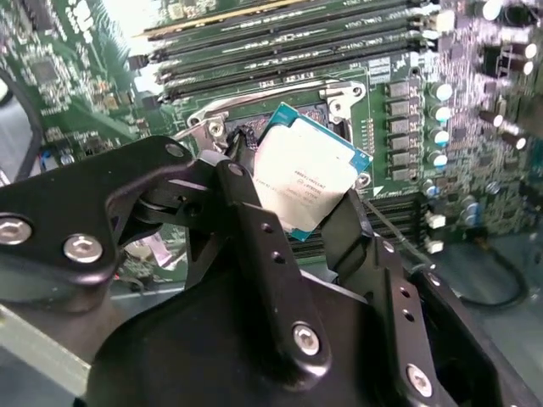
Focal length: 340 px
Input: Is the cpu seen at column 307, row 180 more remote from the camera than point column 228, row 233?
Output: yes
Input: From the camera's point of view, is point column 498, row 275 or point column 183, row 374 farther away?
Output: point column 498, row 275
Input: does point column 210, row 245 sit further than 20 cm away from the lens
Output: no
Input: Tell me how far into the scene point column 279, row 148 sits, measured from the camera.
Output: 13.5 cm
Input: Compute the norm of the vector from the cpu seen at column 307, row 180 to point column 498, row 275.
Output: 15.3 cm
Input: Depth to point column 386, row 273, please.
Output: 9.9 cm
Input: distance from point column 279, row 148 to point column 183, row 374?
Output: 9.7 cm
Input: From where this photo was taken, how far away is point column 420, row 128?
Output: 19.7 cm
